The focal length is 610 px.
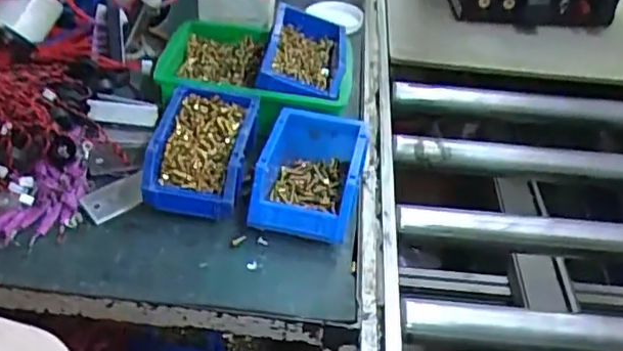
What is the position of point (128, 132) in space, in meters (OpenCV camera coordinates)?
(-0.221, -0.052, 0.733)

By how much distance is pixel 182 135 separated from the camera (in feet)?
2.230

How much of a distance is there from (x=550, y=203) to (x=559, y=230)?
0.615 feet

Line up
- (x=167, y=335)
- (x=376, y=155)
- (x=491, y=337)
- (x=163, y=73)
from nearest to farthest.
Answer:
(x=491, y=337) < (x=163, y=73) < (x=376, y=155) < (x=167, y=335)

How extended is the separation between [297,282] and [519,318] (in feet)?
0.809

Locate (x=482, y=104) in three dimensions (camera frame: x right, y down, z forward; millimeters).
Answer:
(279, -115, 992)

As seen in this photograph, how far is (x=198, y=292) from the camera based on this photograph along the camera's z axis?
0.595 meters

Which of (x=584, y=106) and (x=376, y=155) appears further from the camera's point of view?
(x=584, y=106)

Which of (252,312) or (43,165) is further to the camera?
(43,165)

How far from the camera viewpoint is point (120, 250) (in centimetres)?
62.4

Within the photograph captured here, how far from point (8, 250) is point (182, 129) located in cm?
21.7

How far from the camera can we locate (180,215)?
65.6cm

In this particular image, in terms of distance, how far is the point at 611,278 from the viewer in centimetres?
102.4

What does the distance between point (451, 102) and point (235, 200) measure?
48.6 centimetres

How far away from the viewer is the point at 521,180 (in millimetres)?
912

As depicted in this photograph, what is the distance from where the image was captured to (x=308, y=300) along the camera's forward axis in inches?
23.47

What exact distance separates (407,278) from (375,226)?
1.085 ft

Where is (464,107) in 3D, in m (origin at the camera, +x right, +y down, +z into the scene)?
(0.253, -0.111, 0.999)

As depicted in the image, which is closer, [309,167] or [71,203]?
[71,203]

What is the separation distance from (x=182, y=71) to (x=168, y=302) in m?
0.353

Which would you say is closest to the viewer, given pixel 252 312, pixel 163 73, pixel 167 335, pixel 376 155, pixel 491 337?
pixel 252 312

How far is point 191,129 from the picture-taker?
691mm

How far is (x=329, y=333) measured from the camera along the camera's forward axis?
590 millimetres
